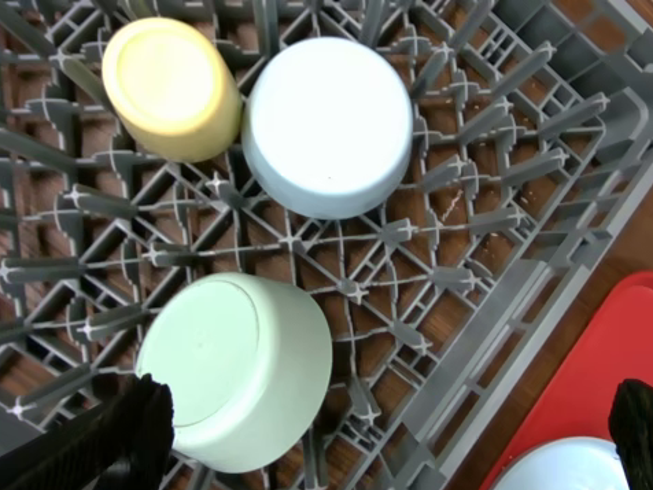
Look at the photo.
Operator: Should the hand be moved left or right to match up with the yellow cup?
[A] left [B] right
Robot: A
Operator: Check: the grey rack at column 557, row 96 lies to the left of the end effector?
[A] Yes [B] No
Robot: B
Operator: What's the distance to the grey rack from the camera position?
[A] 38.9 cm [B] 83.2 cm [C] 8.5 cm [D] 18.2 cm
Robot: A
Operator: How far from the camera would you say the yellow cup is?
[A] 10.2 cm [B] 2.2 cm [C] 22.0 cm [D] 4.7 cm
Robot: C
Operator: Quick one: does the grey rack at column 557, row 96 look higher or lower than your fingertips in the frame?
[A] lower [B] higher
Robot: B
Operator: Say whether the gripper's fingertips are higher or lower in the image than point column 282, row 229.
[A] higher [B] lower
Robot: B
